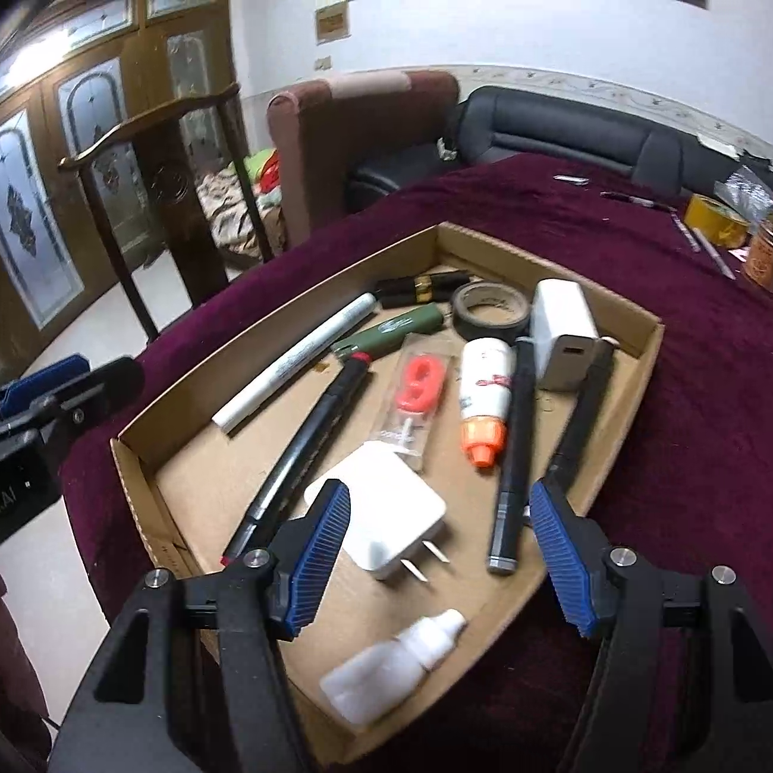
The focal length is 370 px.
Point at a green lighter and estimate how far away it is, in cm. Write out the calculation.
Position in the image: (391, 332)
Endpoints: (338, 358), (442, 312)
Size in pixels = √((442 − 338)² + (358 − 312)²) = 114 px
Real size ≈ 7.7 cm
Distance from the camera = focal length × real size ÷ size in pixels = 370 × 7.7 ÷ 114 = 25.0 cm
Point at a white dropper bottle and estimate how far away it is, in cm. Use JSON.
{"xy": [391, 665], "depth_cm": 10.6}
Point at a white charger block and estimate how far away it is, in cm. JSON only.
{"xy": [561, 332], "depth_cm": 18.7}
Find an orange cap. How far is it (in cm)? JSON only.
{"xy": [484, 436], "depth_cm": 17.8}
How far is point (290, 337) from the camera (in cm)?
23.1
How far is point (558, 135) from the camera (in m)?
1.137
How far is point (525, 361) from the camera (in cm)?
21.4
